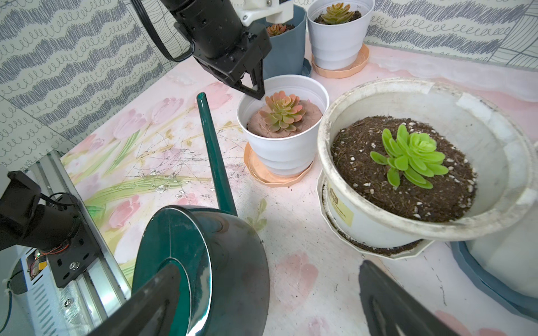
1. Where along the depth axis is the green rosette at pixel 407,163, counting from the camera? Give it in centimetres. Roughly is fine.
18 cm
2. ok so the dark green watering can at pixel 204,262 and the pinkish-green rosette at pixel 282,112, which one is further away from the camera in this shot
the pinkish-green rosette
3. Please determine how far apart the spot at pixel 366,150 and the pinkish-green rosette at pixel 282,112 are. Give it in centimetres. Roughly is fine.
12 cm
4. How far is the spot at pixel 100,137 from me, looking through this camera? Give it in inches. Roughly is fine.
20 in
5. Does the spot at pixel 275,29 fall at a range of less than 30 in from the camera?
yes
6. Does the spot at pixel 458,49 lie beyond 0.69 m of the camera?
no
